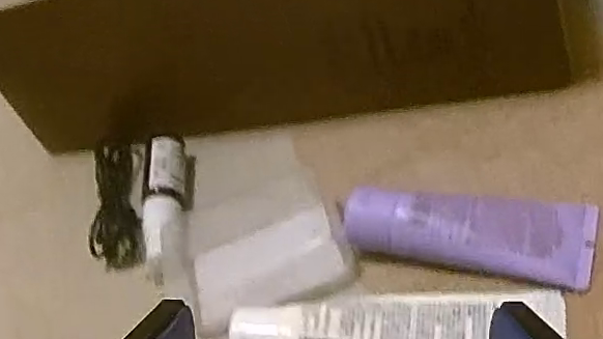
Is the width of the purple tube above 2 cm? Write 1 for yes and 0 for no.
1
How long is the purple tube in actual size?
11.2 cm
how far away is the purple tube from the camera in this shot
32.3 cm
